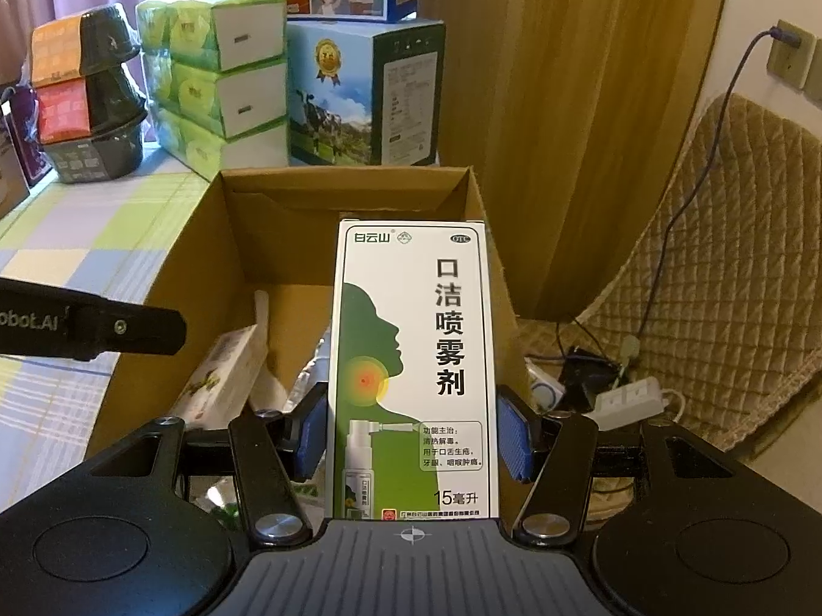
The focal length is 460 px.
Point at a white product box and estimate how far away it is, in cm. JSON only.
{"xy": [411, 375], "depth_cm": 13.3}
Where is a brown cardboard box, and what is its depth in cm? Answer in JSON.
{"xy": [261, 230], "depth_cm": 38.7}
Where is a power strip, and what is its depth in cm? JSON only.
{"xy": [631, 403], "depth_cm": 61.0}
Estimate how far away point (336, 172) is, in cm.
35.2
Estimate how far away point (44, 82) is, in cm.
44.0
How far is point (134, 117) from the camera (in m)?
0.548
